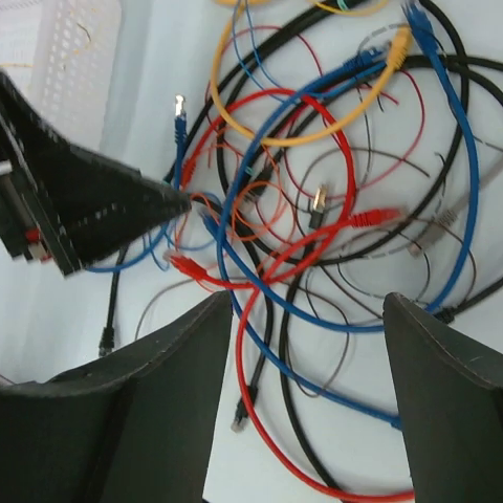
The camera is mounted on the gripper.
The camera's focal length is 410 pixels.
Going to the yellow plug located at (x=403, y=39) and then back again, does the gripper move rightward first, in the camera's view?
Yes.

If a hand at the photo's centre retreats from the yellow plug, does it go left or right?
Left.

